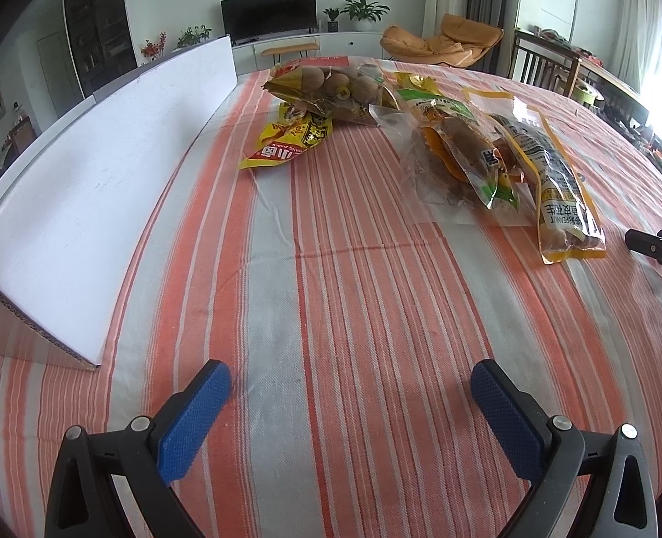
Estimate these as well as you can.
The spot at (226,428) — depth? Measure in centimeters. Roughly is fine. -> The camera is 10 cm from the spot at (226,428).
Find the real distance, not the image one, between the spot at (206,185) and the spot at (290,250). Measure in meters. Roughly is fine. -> Best guess: 0.10 m.
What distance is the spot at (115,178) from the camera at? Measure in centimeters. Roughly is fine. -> Its depth is about 14 cm.
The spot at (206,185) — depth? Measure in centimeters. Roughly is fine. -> Roughly 20 cm.
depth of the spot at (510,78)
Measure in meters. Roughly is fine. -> Looks like 1.59 m.
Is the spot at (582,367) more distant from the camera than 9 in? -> no
